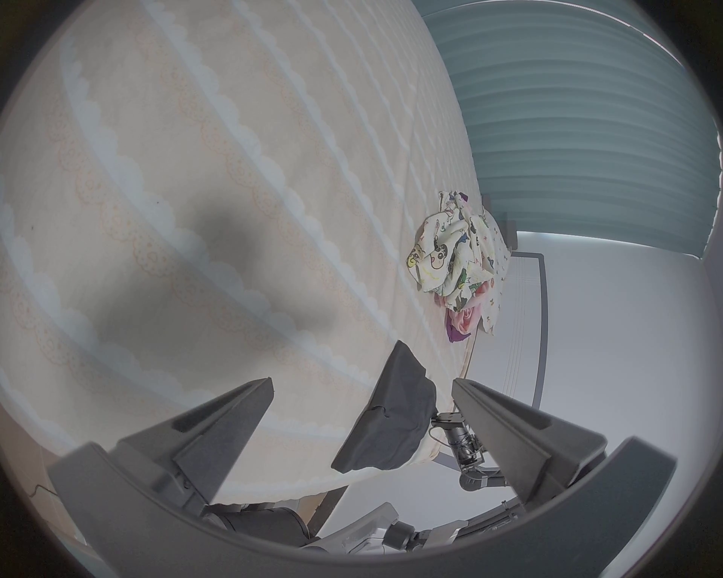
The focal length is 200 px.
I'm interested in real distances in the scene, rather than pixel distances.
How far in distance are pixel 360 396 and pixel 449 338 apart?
45.2 centimetres

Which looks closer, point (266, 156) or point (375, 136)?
point (266, 156)

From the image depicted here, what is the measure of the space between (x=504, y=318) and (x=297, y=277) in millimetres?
1294

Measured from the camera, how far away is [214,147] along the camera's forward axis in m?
0.087

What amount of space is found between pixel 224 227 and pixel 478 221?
46.8cm

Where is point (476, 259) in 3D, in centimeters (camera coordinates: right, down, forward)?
(25.2, -6.5, 38.7)

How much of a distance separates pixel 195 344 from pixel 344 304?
13.4cm

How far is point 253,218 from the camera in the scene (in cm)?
11.8

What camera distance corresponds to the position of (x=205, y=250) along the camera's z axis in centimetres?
9.7

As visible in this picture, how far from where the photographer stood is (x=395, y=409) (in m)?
0.275

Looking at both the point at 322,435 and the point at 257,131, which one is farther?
the point at 322,435

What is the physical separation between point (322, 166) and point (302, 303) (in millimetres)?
122

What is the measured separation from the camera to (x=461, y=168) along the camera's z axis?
59.6 cm

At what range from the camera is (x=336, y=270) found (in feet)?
0.604

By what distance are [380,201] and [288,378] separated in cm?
21.7

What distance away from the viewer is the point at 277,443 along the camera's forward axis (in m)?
0.142

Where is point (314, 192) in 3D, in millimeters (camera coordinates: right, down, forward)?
(-39, -83, 154)

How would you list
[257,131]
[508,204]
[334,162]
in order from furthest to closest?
[508,204] > [334,162] > [257,131]

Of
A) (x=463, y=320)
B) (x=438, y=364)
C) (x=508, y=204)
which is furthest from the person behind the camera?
(x=508, y=204)

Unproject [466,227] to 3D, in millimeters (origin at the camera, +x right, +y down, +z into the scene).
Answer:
(227, -132, 376)

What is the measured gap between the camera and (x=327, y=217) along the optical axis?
0.168 meters

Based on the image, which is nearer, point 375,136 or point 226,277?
point 226,277

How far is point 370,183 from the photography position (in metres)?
0.209
